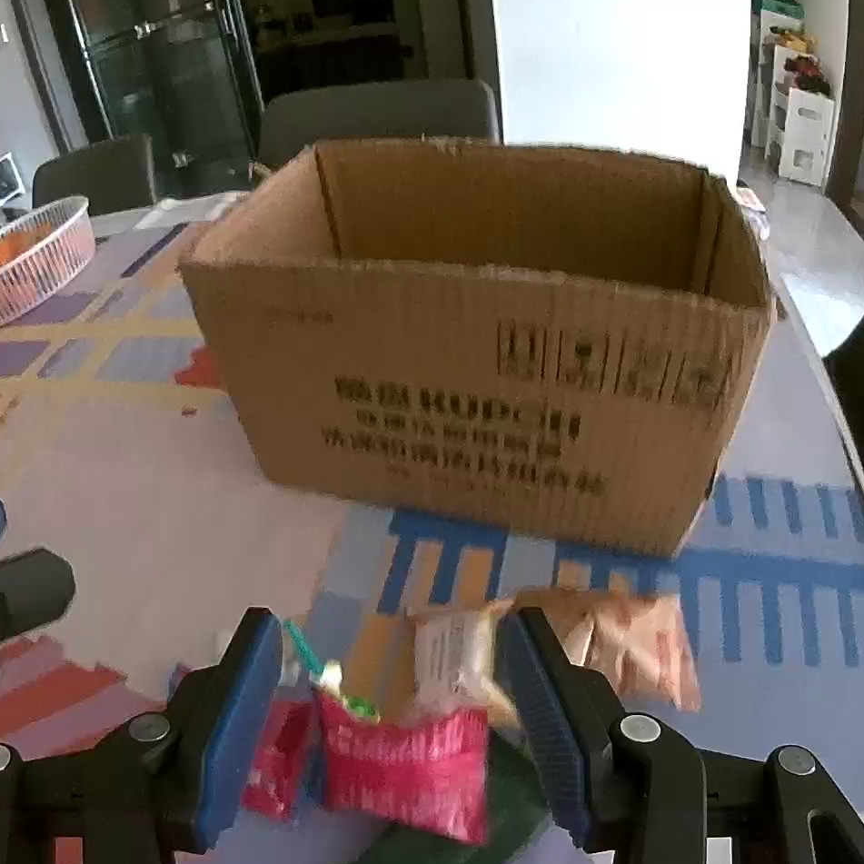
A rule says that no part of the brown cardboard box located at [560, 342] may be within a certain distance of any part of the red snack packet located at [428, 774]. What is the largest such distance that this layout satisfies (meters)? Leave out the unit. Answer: 0.102
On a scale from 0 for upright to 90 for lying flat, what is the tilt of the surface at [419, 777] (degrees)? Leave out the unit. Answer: 53
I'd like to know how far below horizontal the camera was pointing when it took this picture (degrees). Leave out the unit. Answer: 45
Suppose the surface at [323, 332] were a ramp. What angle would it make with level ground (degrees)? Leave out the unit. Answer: 88
